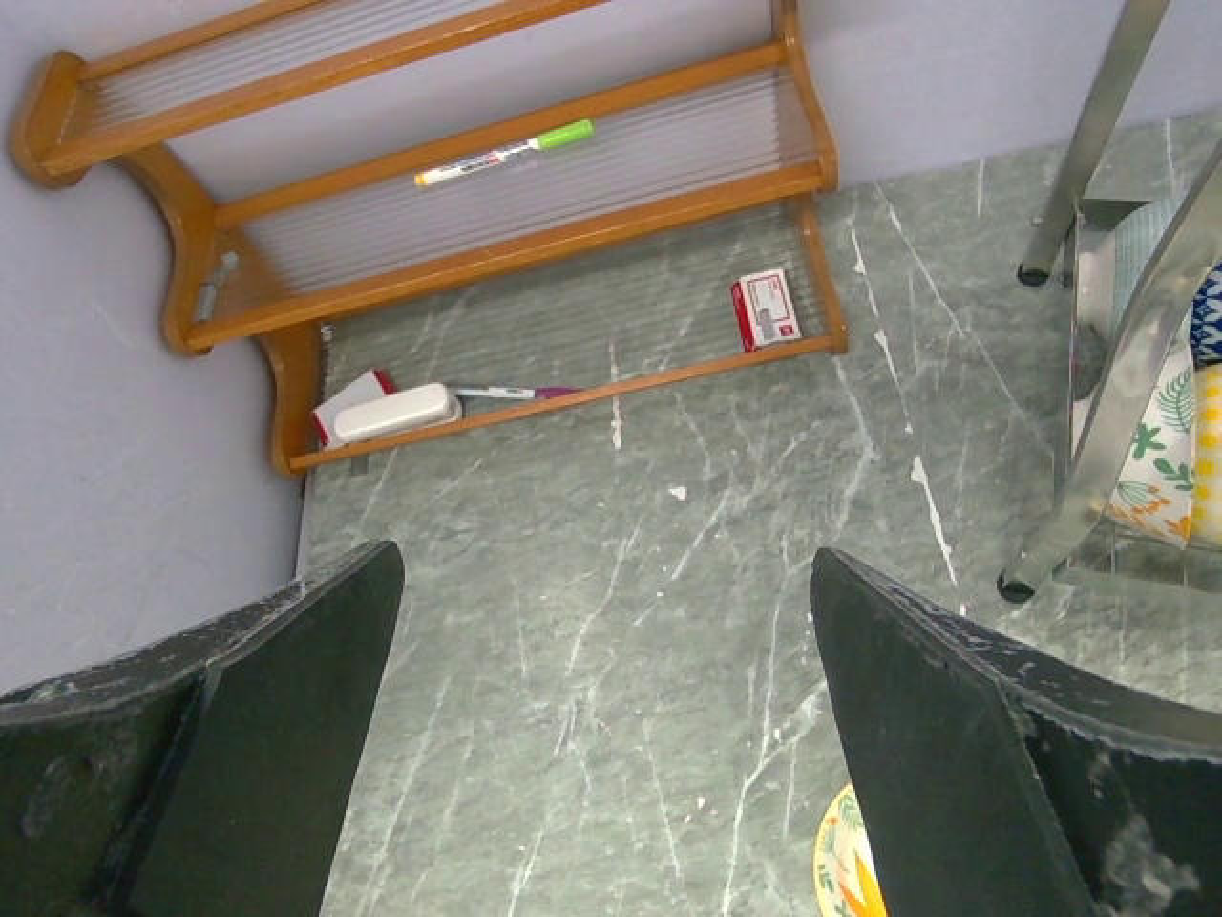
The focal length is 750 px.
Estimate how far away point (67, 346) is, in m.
0.476
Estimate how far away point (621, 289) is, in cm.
68.2
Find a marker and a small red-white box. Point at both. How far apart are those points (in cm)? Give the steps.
Marker: pixel (575, 132), depth ≈ 55.8 cm
Small red-white box: pixel (766, 314), depth ≈ 60.8 cm
Gap in the image plane ≈ 19.8 cm
Depth gap = 60.8 - 55.8 = 5.0 cm
Straight-line distance = √(gap in the image plane² + depth gap²) = √(19.8² + 5.0²) = 20.4 cm
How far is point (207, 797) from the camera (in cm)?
7.6
